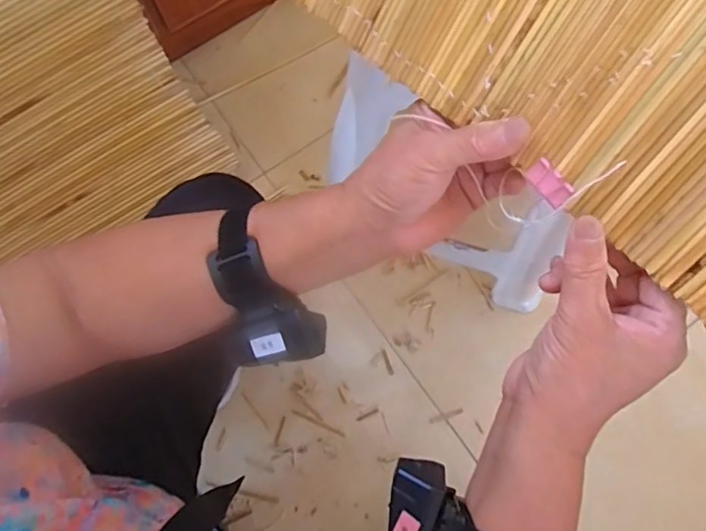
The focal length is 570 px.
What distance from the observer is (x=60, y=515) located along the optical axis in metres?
0.316

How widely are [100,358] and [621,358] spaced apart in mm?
329

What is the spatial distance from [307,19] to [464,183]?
2.483ft

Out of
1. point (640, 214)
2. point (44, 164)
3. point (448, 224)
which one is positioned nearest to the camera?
point (640, 214)

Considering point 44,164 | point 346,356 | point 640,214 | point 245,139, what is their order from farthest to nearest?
point 245,139
point 346,356
point 44,164
point 640,214

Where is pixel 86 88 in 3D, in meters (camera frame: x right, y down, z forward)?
(-0.335, -0.223, 0.715)

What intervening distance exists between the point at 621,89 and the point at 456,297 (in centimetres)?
61.9

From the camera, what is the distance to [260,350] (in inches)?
14.51

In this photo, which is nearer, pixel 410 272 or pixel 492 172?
pixel 492 172

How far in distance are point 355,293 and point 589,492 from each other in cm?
46.1

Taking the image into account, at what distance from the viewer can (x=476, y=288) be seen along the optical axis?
0.880 meters

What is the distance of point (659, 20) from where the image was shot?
0.848 ft

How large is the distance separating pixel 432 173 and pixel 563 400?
13.9 cm

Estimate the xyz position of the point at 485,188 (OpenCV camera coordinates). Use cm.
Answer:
(8.5, -4.9, 36.5)

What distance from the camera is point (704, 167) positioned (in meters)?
0.262

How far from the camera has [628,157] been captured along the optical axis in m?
0.278

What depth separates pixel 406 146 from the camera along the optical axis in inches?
12.88

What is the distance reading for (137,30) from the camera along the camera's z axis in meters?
0.709

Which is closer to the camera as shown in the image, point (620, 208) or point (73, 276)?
point (620, 208)

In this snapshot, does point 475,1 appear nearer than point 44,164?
Yes

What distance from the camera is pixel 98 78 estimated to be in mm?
715

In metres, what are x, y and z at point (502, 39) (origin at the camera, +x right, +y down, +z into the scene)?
(0.079, -0.119, 0.301)

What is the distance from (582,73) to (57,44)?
62.6 cm
